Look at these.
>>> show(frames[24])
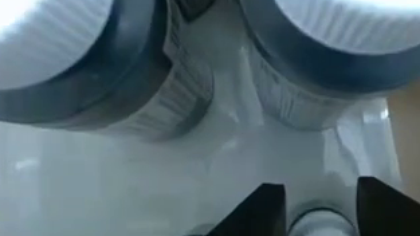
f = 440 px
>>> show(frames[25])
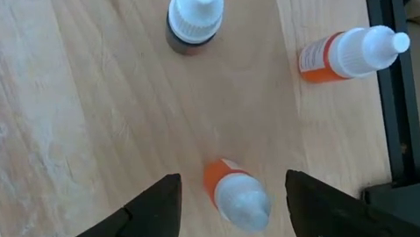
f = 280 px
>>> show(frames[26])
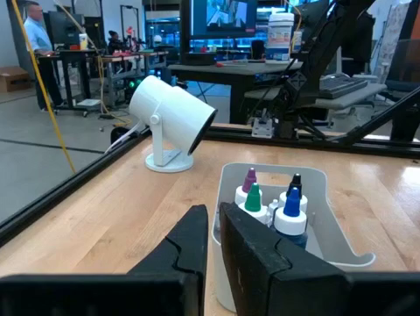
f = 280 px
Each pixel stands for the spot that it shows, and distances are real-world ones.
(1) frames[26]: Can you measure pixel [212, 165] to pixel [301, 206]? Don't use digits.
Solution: thirty-five centimetres
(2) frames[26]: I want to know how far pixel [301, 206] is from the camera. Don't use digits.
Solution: twenty-nine centimetres
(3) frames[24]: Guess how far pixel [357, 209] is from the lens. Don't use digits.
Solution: ten centimetres
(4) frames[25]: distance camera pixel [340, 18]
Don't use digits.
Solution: thirteen centimetres
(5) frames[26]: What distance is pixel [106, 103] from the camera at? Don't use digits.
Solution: three hundred ninety-three centimetres
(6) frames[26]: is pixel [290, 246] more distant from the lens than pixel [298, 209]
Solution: no
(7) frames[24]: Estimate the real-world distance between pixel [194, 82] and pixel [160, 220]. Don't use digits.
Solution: five centimetres
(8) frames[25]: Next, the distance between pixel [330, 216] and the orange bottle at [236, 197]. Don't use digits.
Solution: three centimetres
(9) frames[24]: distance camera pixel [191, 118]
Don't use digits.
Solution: twelve centimetres
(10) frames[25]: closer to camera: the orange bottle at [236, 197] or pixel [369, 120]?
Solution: the orange bottle at [236, 197]
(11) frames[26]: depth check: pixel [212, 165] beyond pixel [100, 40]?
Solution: no
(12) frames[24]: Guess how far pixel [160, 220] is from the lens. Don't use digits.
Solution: fourteen centimetres
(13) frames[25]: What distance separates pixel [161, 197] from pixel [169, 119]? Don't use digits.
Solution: five centimetres
